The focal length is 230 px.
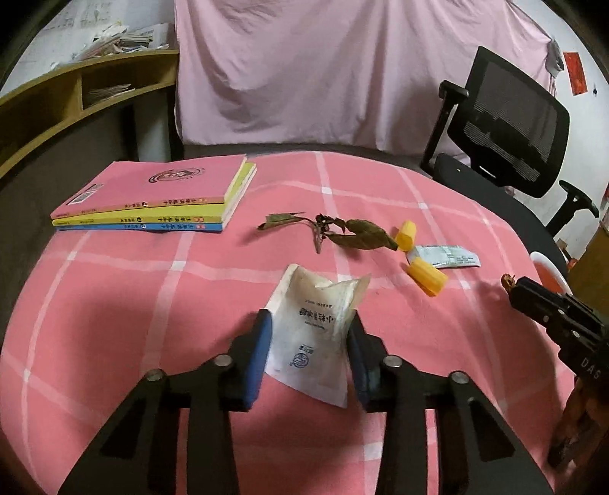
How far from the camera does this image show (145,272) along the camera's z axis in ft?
0.397

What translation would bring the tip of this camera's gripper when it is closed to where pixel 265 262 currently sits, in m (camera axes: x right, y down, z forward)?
(-0.025, -0.031, 0.014)

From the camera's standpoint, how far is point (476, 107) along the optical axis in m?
0.500

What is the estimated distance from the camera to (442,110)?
45.6 cm

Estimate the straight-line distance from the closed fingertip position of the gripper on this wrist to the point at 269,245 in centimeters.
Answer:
5.5

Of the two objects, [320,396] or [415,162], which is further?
[415,162]

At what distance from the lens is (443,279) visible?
5.59 inches

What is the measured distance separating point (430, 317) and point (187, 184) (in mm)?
213

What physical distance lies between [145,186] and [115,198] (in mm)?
31

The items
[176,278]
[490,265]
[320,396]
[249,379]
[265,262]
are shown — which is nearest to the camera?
[249,379]

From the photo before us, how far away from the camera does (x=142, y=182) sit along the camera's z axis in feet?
0.593

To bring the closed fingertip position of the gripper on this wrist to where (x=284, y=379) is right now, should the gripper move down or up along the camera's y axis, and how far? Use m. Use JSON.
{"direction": "down", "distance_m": 0.022}

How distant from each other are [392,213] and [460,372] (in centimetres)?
17.0

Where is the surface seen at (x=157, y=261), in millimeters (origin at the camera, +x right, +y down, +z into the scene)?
(-96, 2, 129)

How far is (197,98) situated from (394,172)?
0.849 m

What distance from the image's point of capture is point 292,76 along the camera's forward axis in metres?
0.686

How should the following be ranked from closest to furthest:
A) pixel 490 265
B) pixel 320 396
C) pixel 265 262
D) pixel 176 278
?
pixel 320 396 < pixel 176 278 < pixel 265 262 < pixel 490 265

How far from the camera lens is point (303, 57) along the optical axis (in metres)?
0.632

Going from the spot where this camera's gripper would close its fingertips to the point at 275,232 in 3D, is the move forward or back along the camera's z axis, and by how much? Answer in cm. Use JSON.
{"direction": "forward", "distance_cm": 3.5}

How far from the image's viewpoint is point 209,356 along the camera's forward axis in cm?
9.7

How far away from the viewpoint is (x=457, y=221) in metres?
0.217

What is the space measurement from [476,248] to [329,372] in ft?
0.651

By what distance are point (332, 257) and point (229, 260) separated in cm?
6.8

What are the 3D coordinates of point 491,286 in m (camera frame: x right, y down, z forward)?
(0.167, 0.026, 0.160)

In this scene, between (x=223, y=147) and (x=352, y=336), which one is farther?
(x=223, y=147)

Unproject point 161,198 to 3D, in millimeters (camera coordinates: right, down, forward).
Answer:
(-112, -46, 153)

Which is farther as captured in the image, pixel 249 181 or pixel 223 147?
pixel 223 147
